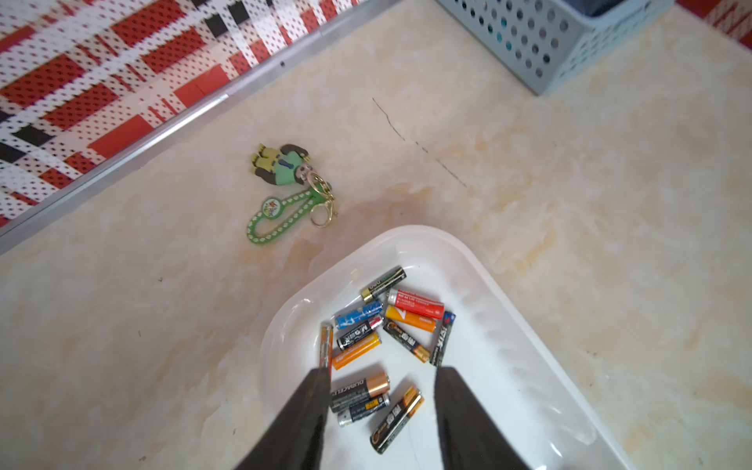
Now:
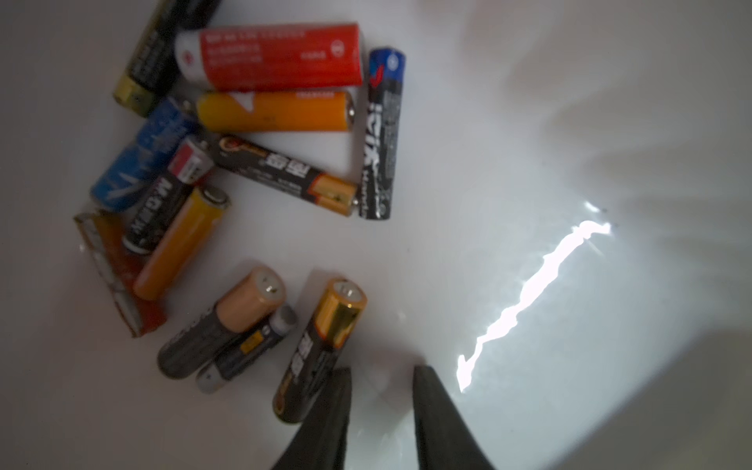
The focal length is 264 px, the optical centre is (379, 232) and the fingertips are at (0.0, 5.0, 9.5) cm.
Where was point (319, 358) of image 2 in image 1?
[401, 418]
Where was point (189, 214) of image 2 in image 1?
[368, 340]
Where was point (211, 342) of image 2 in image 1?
[358, 397]
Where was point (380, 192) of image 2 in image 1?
[440, 356]
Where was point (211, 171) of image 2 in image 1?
[381, 329]
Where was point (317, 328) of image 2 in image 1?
[404, 403]
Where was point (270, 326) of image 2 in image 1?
[382, 398]
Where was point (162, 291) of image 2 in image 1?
[344, 369]
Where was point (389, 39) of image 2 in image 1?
[451, 308]
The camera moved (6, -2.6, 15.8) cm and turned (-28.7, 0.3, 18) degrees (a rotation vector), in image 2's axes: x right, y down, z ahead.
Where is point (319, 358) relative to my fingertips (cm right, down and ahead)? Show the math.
Same point in image 1: (401, 418)
Lens distortion: small
Without the rotation = (401, 418) rotated by (28.7, -0.3, -18) degrees = (424, 251)
Parallax in y = 251 − 358 = -107 px
Pixels from centre = 251 − 232 = 19 px
Depth = (focal length × move down − pixels from centre × move ahead) / parallax = (264 × (-2.6) − 19 × 15.8) / (-107) = (-686.4 − 300.2) / (-107) = -986.6 / (-107) = 9.2 cm
Right of the camera ≈ -2.1 cm
Down from the camera ≈ 4.1 cm
Offset = (right, down, depth) − fingertips = (-2.1, 4.1, 9.2) − (0.0, 5.0, 9.5) = (-2.1, -0.9, -0.3) cm
Between the fingers? maybe
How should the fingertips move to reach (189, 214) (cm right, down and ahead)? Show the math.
Same point in image 1: (368, 340)
Lens distortion: small
Without the rotation = (368, 340) rotated by (28.7, -0.3, -18) degrees = (379, 203)
Parallax in x = 379 − 189 = 190 px
Pixels from centre = 379 − 379 = 0 px
Depth = (focal length × move right − pixels from centre × move ahead) / parallax = (264 × 6 − 0 × 15.8) / 190 = (1584 − 0) / 190 = 1584 / 190 = 8.3 cm
Right of the camera = (x − centre x) × depth / focal length = (189 − 379) × 8.3 / 264 = -6.0 cm
Down from the camera = (y − centre y) × depth / focal length = (214 − 232) × 8.3 / 264 = -0.6 cm
Offset = (right, down, depth) − fingertips = (-6.0, -0.6, 8.3) − (0.0, 5.0, 9.5) = (-6.0, -5.6, -1.2) cm
Between the fingers? no
